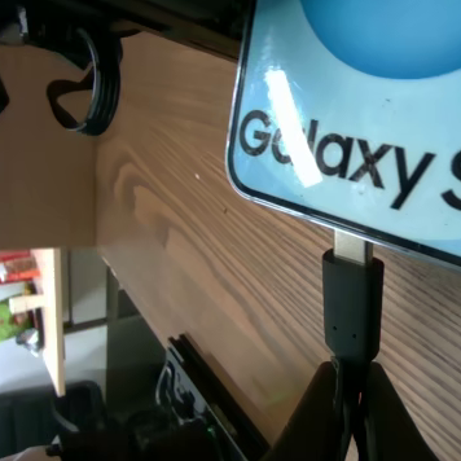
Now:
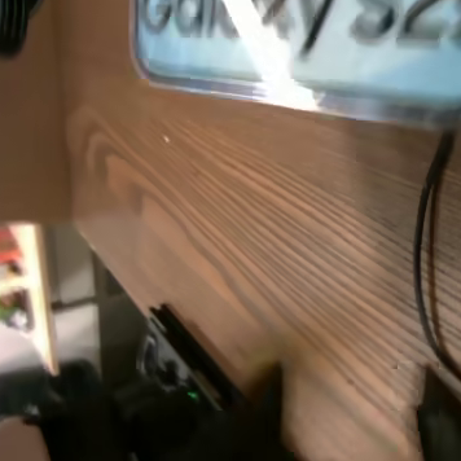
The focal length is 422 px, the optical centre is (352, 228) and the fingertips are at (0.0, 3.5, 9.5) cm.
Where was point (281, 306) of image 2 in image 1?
[304, 345]
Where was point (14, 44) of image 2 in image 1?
[103, 125]
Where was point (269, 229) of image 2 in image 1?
[296, 270]
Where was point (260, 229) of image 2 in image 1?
[287, 269]
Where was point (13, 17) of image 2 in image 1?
[106, 104]
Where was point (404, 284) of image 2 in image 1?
[430, 331]
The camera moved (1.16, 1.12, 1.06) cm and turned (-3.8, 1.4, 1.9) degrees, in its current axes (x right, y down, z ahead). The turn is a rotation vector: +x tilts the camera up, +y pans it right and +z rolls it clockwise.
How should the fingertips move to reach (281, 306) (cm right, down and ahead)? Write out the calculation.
Match in image 1: (304, 345)
Lens distortion: small
With the camera's turn undone = (304, 345) rotated by (3.8, -1.4, -1.9) degrees = (298, 317)
Shift in x = 298 − 281 = 17 px
Pixels from centre = 298 − 352 = -54 px
Depth = (focal length × move right − pixels from centre × move ahead) ÷ shift = (422 × 1.16 − (-54) × 1.06) ÷ 17 = (489.52 − (-57.24)) ÷ 17 = 546.76 ÷ 17 = 32.2 cm
Right of the camera = (x − centre x) × depth ÷ focal length = (281 − 352) × 32.2 ÷ 422 = -5.4 cm
Down from the camera = (y − centre y) × depth ÷ focal length = (306 − 228) × 32.2 ÷ 422 = 6.0 cm
From the fingertips = (right, down, depth) − fingertips = (-5.4, 6.0, 32.2) − (0.0, 3.5, 9.5) = (-5.4, 2.5, 22.7) cm
Is that point where the fingertips would close? no
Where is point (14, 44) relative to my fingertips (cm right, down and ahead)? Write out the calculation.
Match in image 1: (103, 125)
Lens distortion: small
With the camera's turn undone = (103, 125) rotated by (3.8, -1.4, -1.9) degrees = (80, 102)
Shift in x = 80 − 14 = 66 px
Pixels from centre = 80 − 352 = -272 px
Depth = (focal length × move right − pixels from centre × move ahead) ÷ shift = (422 × 1.16 − (-272) × 1.06) ÷ 66 = (489.52 − (-288.32)) ÷ 66 = 777.84 ÷ 66 = 11.8 cm
Right of the camera ≈ -9.6 cm
Down from the camera ≈ -5.2 cm
From the fingertips = (right, down, depth) − fingertips = (-9.6, -5.2, 11.8) − (0.0, 3.5, 9.5) = (-9.6, -8.7, 2.3) cm
Is that point where the fingertips would close? no
